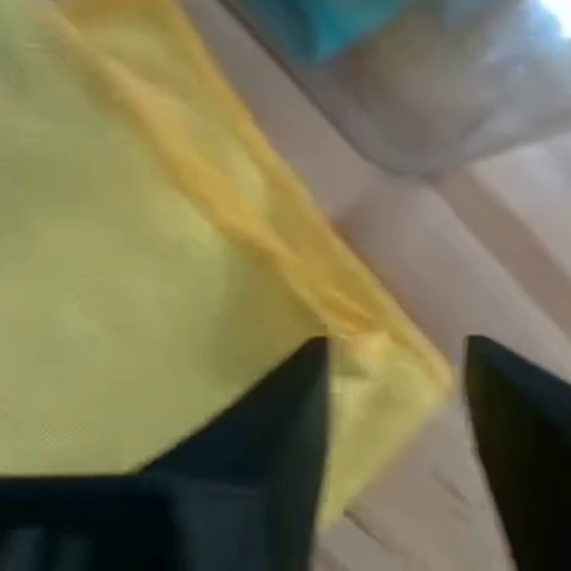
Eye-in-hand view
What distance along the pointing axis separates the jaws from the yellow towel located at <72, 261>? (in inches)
approximately 1.3 inches

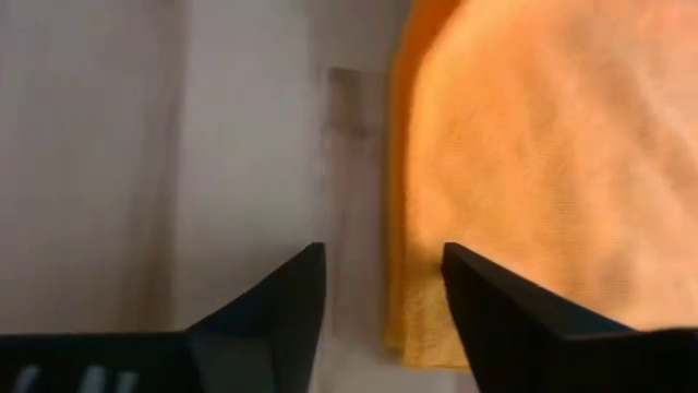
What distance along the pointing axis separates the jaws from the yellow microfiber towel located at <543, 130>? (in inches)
approximately 1.6 inches

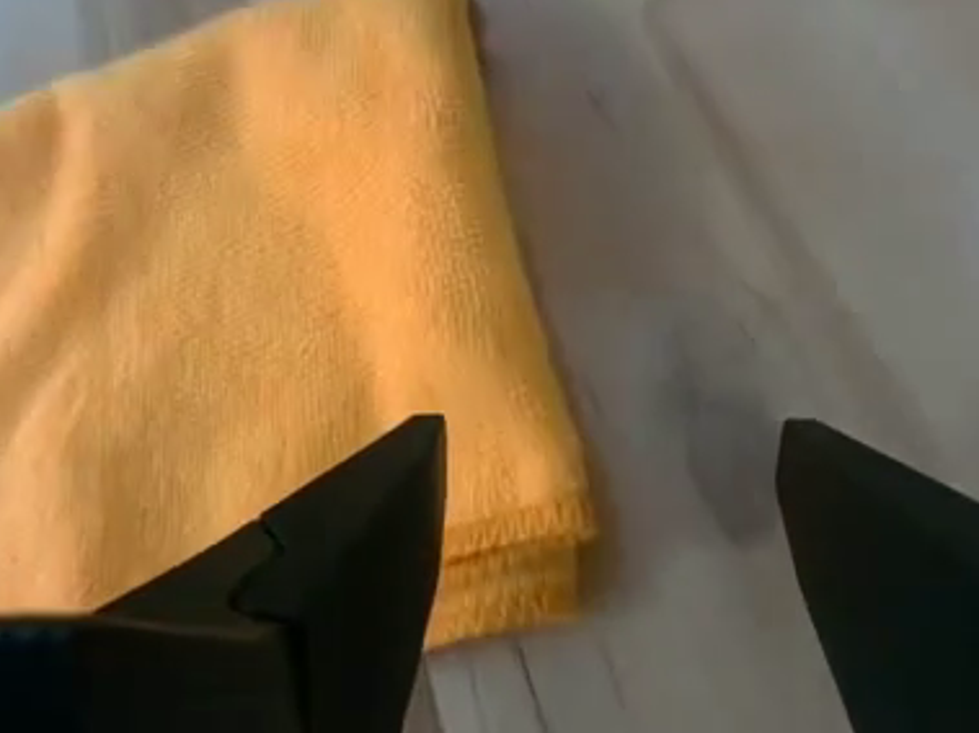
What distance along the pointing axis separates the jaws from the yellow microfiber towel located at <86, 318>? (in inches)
approximately 3.1 inches

